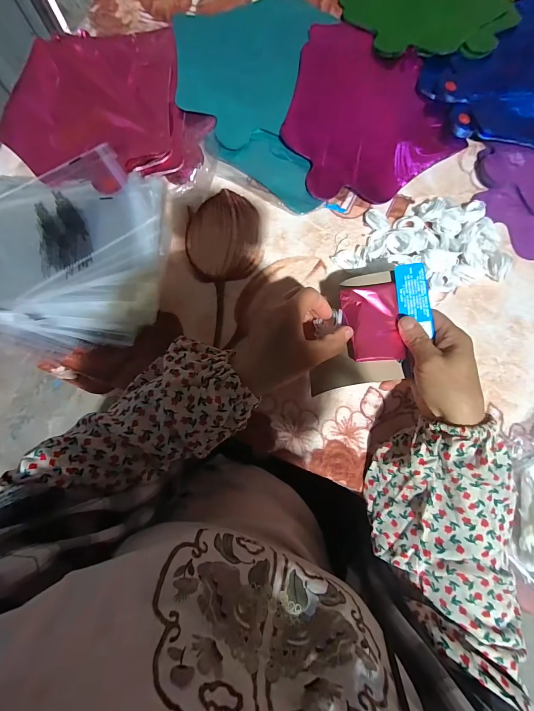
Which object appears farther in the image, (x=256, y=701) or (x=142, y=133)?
(x=142, y=133)

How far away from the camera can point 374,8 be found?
46.4cm

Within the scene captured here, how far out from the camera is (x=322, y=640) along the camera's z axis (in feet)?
0.755

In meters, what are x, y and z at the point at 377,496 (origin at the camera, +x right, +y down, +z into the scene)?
(0.115, 0.147, 0.335)

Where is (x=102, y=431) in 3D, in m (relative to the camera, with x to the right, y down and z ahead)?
(-0.148, 0.069, 0.290)

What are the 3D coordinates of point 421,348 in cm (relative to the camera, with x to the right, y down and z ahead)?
(14.8, -0.7, 30.6)

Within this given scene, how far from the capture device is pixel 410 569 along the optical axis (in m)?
0.304

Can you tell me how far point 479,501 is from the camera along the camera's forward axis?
283 mm

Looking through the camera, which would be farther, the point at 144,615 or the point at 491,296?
the point at 491,296

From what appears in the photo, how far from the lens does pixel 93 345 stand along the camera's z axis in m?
0.375

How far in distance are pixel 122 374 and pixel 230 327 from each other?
0.457 feet

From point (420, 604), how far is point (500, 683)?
6.8cm

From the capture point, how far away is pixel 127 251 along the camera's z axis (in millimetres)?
365

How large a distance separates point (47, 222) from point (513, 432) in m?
0.585

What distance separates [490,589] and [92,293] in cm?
48.6

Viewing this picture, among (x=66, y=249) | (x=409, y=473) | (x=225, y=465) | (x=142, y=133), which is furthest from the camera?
(x=225, y=465)

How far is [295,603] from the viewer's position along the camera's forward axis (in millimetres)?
251

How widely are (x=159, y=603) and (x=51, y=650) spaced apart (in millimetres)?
58

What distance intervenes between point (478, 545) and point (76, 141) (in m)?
0.626

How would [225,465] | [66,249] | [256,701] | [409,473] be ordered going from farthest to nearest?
[225,465], [66,249], [409,473], [256,701]

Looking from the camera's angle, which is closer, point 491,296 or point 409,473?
point 409,473

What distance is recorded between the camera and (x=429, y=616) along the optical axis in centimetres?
29.1

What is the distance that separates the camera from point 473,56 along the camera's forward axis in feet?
1.433
